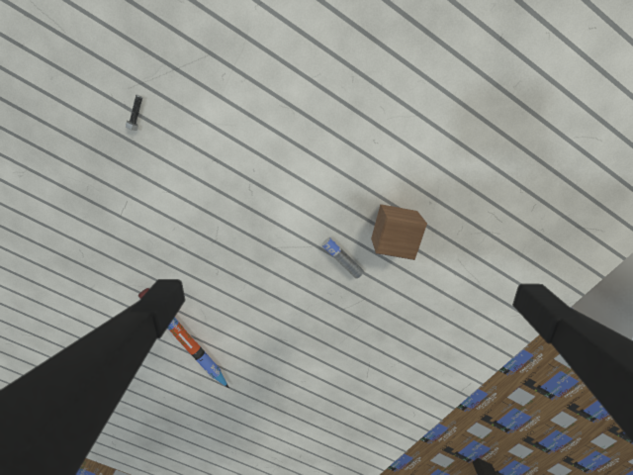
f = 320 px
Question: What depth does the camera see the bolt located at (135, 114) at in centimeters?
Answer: Its depth is about 24.0 cm.

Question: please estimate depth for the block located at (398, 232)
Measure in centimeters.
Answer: It's about 24.3 cm away.

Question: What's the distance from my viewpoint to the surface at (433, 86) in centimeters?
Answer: 23.1 cm or so.

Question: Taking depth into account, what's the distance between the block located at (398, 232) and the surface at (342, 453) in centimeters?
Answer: The distance is about 31.0 cm.

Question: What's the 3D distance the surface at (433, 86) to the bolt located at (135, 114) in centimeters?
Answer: My estimate is 21.9 cm.

